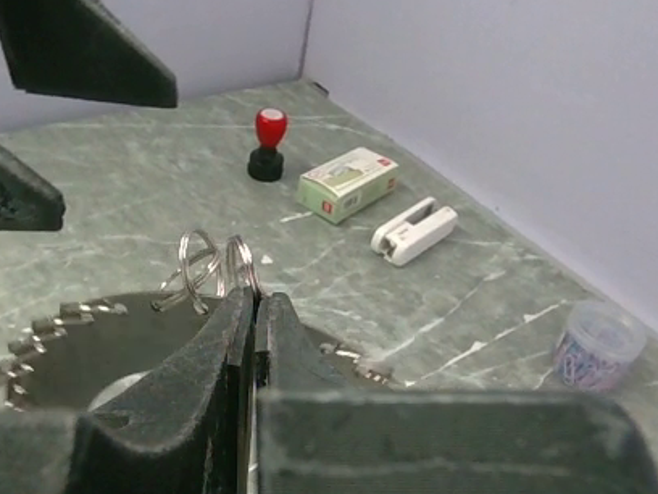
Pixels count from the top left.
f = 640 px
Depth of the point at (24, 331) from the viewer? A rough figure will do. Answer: Maybe 49 centimetres.
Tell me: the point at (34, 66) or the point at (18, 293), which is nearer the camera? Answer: Going with the point at (34, 66).
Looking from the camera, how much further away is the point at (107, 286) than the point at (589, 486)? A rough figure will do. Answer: About 51 centimetres.
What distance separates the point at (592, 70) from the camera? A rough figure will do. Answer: It's about 62 centimetres away.
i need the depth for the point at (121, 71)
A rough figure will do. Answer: Roughly 25 centimetres.
